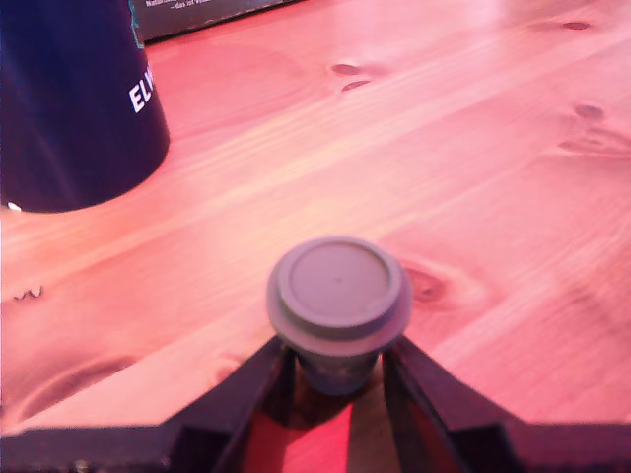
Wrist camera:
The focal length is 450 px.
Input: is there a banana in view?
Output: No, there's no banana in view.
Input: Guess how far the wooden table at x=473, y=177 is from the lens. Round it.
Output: 20 centimeters
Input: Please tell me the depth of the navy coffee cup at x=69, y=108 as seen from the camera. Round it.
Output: 16 centimeters
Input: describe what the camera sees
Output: A small round object with a grey top sits between dark gripper fingers over a wooden surface, with a dark navy cylindrical object and the edge of a dark printed item behind it.
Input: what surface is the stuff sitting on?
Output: It's a wooden surface with visible grain and knots, looking pinkish in this light.
